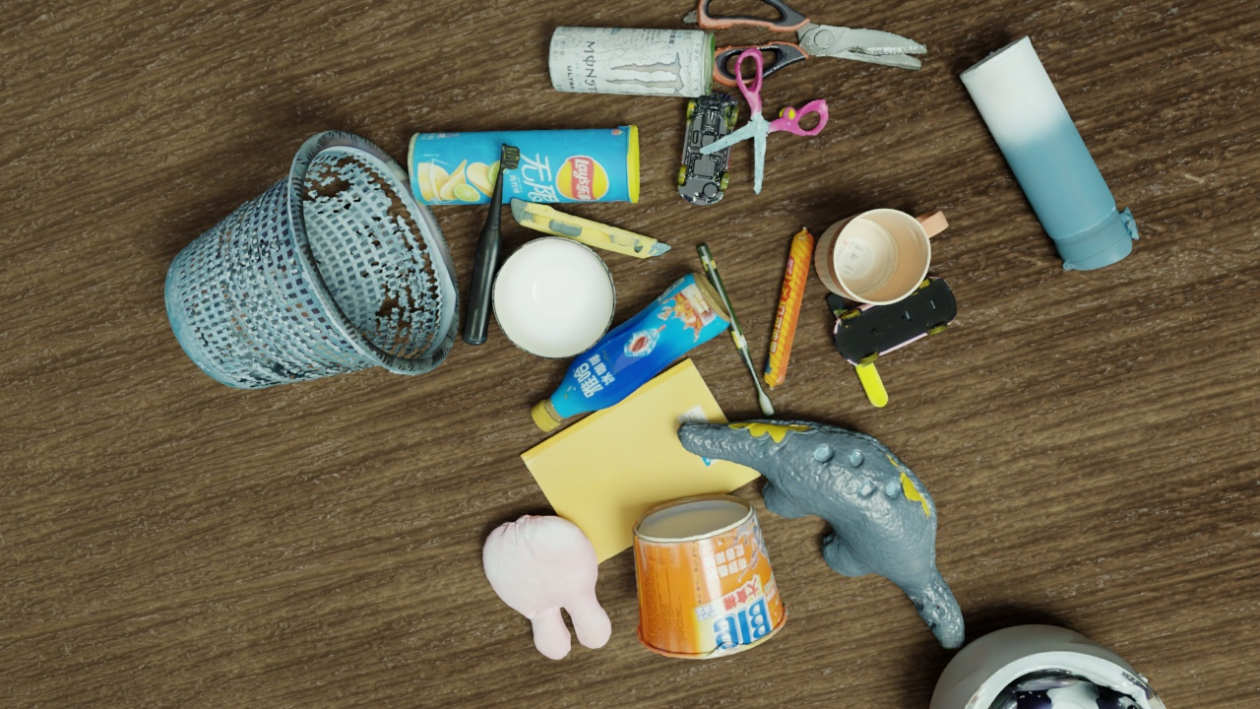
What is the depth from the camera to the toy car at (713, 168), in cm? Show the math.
Edge pixels: (714, 92), (699, 205)
True span across the line of sight ≈ 10.8 cm
Apparent span = √((714 - 699)² + (205 - 92)²) = 114 px
Focal length ≈ 900 px
Distance = focal length × true span / apparent span = 900 × 10.8 / 114 = 85.3 cm
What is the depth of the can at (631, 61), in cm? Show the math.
Edge pixels: (548, 59), (713, 64)
True span across the line of sight ≈ 15.1 cm
Apparent span = √((713 - 548)² + (64 - 59)²) = 165 px
Distance = focal length × true span / apparent span = 900 × 15.1 / 165 = 82.4 cm
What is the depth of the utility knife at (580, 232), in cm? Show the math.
Edge pixels: (510, 207), (665, 253)
True span across the line of sight ≈ 15.5 cm
Apparent span = √((665 - 510)² + (253 - 207)²) = 162 px
Distance = focal length × true span / apparent span = 900 × 15.5 / 162 = 86.1 cm
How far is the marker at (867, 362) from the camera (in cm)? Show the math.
Edge pixels: (835, 294), (878, 407)
True span across the line of sight ≈ 12.0 cm
Apparent span = √((878 - 835)² + (407 - 294)²) = 121 px
Distance = focal length × true span / apparent span = 900 × 12.0 / 121 = 89.3 cm
